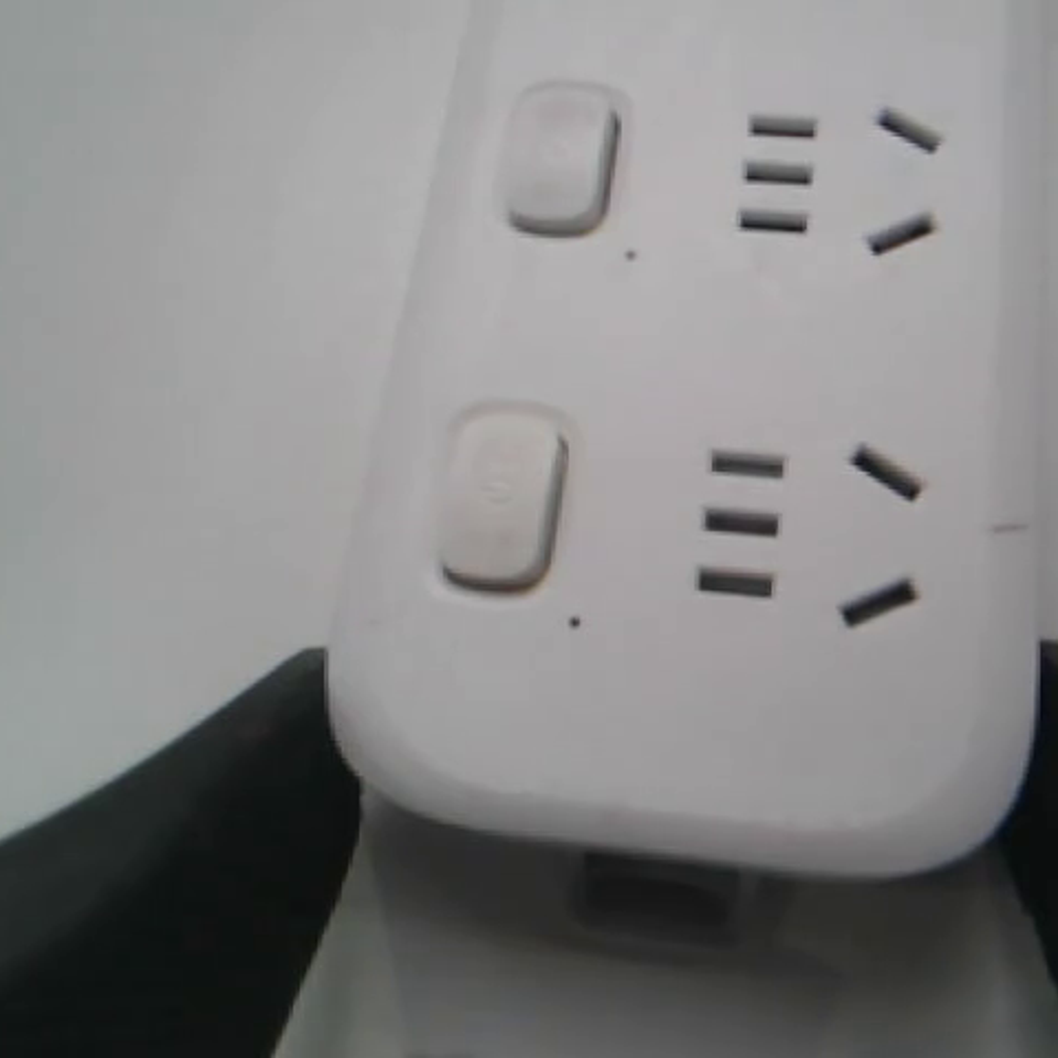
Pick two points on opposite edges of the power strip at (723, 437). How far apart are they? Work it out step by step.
Actual size ≈ 6.1 cm
Opposite edges: (378, 437), (1030, 437)
Size in the image = 1030 − 378 = 652 px
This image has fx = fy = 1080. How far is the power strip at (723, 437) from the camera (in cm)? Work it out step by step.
Distance from the camera = focal length × actual size ÷ size in the image = 1080 × 6.1 ÷ 652 = 10.1 cm
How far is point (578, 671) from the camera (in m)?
0.09
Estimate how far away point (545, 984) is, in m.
0.12
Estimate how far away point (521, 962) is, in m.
0.12
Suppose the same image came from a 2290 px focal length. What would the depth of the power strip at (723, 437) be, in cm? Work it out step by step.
Distance from the camera = focal length × actual size ÷ size in the image = 2290 × 6.1 ÷ 652 = 21.4 cm
